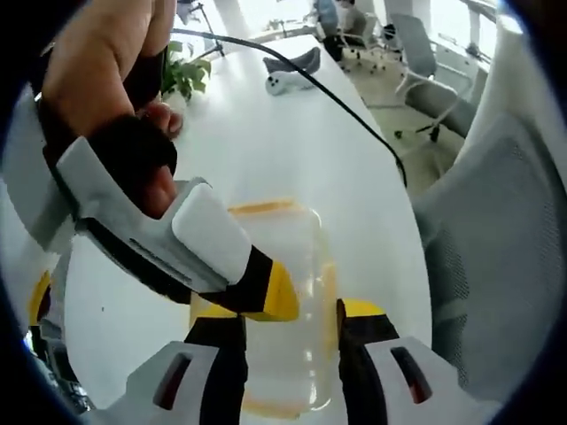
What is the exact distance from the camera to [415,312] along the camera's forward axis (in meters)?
0.146

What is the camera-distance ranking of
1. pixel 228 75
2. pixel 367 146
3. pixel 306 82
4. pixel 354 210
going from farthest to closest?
pixel 228 75 → pixel 306 82 → pixel 367 146 → pixel 354 210

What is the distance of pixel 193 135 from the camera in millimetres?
414

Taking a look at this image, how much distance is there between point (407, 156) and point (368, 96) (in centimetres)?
93.0

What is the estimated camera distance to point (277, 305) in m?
0.078

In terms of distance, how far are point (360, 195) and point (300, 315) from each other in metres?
0.161

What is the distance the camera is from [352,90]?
0.364 meters

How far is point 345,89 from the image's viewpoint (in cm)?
37.1

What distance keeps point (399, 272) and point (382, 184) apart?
0.117 m

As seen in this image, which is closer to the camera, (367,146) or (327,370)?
(327,370)

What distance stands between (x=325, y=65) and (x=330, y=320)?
70.2cm

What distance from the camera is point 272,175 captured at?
0.276 m

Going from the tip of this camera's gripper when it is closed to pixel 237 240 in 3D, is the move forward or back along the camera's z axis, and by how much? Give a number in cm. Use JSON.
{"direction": "back", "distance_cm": 6.4}

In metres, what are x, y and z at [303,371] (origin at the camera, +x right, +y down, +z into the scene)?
(0.015, 0.164, 0.143)

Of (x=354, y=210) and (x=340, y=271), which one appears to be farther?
(x=354, y=210)

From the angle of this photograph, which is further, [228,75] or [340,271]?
[228,75]

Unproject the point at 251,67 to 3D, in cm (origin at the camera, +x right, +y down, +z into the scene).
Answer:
(-16.6, -64.8, 64.2)

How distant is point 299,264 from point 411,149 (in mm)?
1397

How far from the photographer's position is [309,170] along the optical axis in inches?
10.48

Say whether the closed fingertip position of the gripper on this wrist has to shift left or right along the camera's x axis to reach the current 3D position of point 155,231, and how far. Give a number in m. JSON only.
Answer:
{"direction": "left", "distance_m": 0.033}

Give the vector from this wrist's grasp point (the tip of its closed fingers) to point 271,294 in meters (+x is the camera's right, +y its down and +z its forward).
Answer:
(-0.005, -0.016, -0.049)

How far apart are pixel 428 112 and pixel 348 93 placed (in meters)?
0.750

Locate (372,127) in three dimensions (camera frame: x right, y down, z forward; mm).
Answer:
(149, -151, 286)

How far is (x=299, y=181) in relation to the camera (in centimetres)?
26.1

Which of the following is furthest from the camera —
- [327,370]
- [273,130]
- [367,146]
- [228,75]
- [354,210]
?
[228,75]

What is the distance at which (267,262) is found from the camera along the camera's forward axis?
0.077 m

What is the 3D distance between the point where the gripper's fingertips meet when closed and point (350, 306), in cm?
5.2
